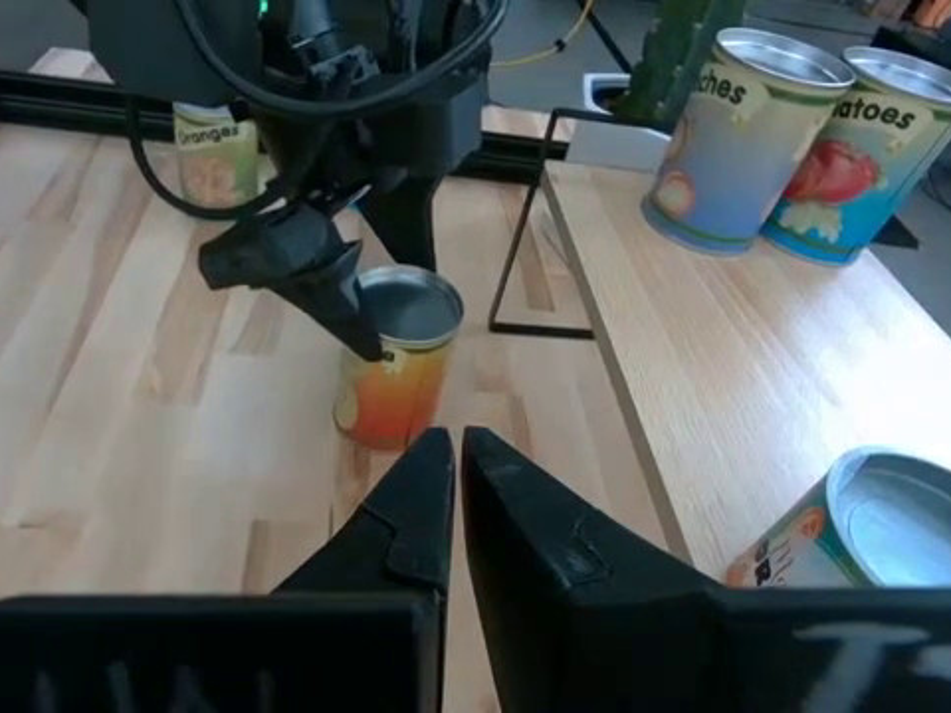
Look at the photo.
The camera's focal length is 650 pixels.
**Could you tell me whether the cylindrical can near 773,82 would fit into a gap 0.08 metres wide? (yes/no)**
yes

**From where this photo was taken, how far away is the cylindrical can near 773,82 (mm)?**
about 300 millimetres

